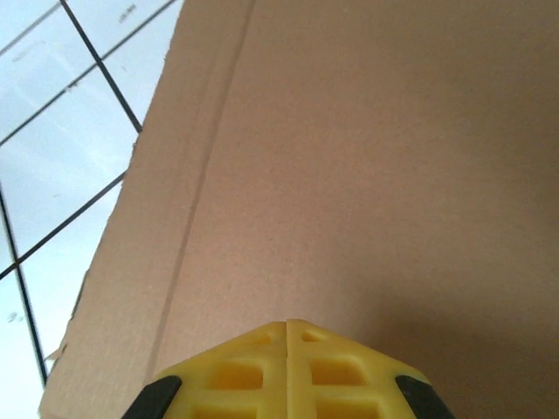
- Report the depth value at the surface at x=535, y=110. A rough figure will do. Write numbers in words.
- Thirteen centimetres.
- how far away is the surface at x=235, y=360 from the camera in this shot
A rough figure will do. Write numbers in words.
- Seven centimetres.
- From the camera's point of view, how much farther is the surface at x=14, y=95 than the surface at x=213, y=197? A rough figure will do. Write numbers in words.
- Nine centimetres.
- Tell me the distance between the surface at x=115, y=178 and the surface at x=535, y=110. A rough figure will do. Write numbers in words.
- Twenty centimetres.
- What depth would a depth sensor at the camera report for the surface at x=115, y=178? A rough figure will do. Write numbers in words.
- Nineteen centimetres.
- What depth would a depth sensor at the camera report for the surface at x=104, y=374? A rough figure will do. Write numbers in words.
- Fifteen centimetres.
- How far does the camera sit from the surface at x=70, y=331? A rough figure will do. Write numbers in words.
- Sixteen centimetres.
